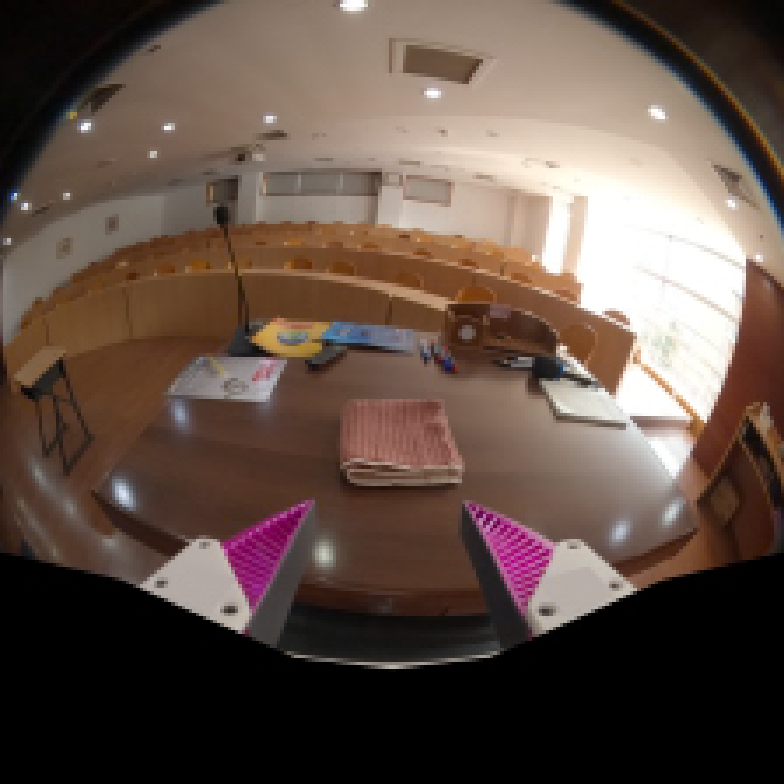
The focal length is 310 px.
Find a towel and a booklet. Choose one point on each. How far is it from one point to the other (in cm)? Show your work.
Towel: pixel (383, 442), depth ≈ 49.3 cm
Booklet: pixel (243, 379), depth ≈ 66.8 cm
Gap in the image plane ≈ 35.7 cm
Depth gap = 66.8 - 49.3 = 17.5 cm
Straight-line distance = sqrt(gap in the image plane^2 + depth gap^2) = sqrt(35.7^2 + 17.5^2) = 39.8 cm
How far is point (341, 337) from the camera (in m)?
0.920
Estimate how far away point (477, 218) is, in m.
6.404
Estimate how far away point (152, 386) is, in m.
2.081
